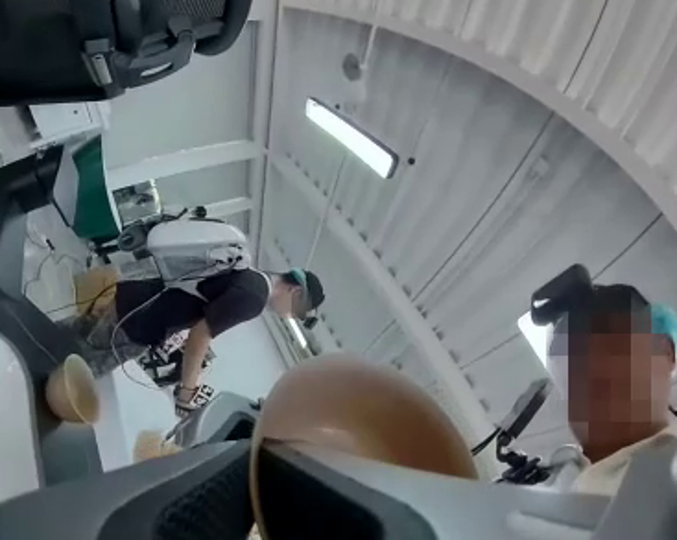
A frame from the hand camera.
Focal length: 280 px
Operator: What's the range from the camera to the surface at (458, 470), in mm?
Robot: I'd say 130 millimetres.
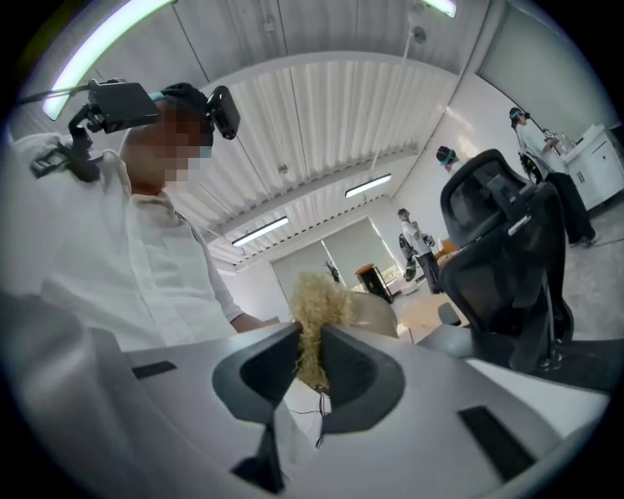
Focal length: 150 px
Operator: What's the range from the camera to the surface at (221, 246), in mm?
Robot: I'd say 2881 millimetres.
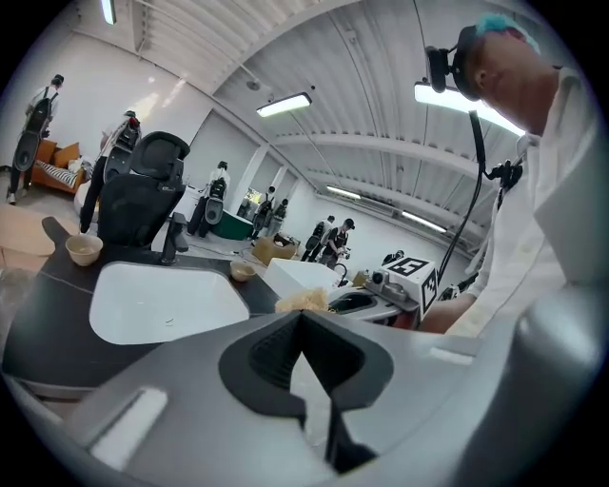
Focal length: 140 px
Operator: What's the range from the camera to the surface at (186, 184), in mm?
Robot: I'd say 2481 millimetres.
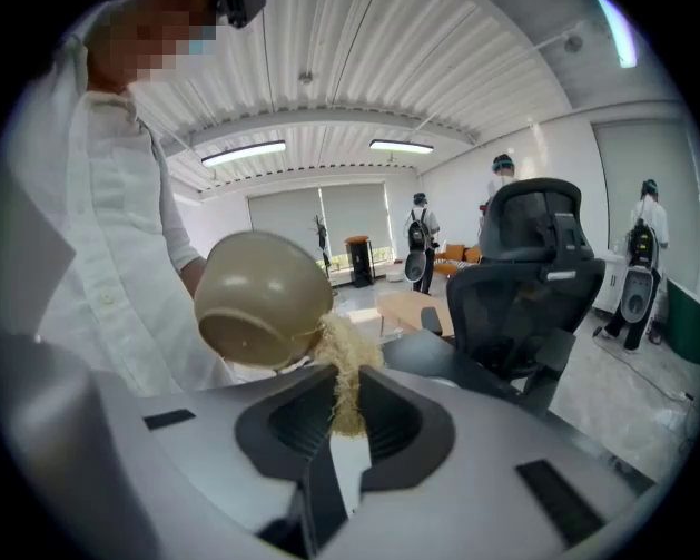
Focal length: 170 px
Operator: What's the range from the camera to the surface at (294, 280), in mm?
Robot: I'd say 96 millimetres.
